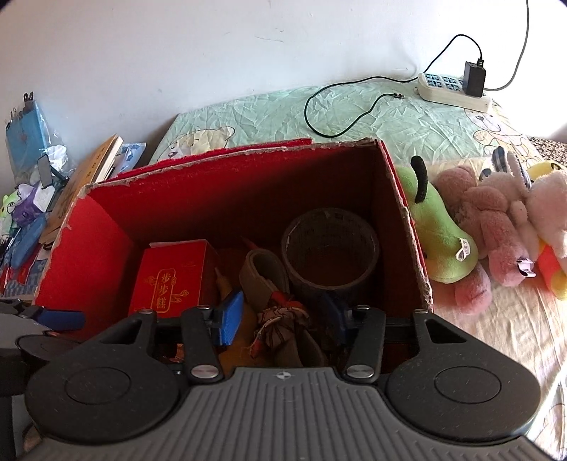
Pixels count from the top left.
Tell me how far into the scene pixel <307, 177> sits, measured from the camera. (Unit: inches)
8.3 inches
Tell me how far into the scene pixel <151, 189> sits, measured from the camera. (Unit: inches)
8.9 inches
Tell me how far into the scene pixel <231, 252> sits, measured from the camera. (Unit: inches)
11.5 inches
